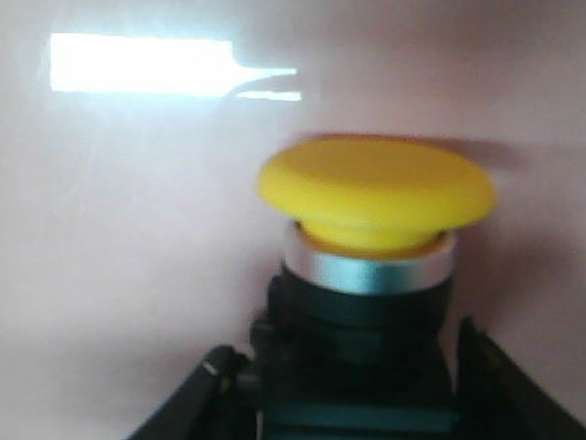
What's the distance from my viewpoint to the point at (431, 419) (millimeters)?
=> 100
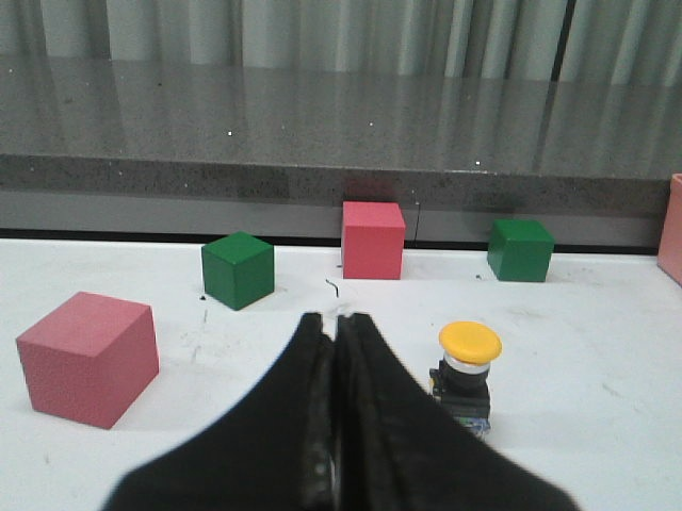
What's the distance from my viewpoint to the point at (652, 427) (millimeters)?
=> 367
